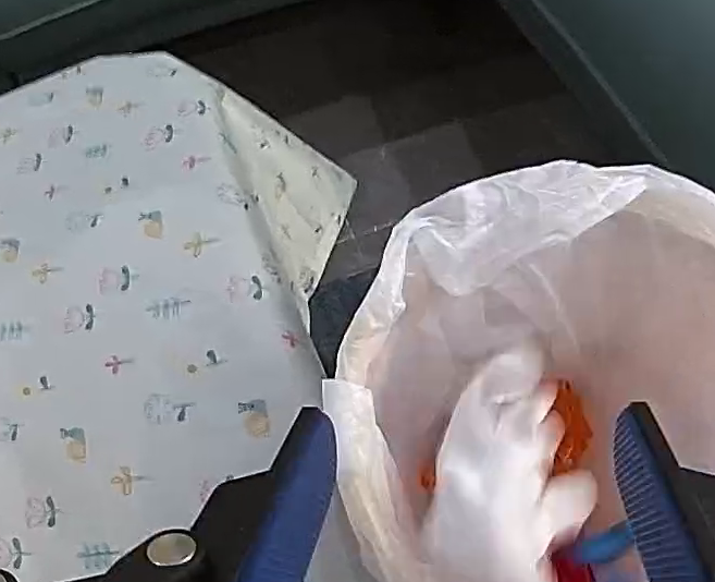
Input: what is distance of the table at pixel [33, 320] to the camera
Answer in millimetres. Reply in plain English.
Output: 351 mm.
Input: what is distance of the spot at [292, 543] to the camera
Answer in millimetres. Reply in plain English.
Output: 102 mm.
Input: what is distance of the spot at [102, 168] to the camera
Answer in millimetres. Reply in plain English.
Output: 405 mm.
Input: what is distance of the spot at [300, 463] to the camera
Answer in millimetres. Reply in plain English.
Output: 110 mm.
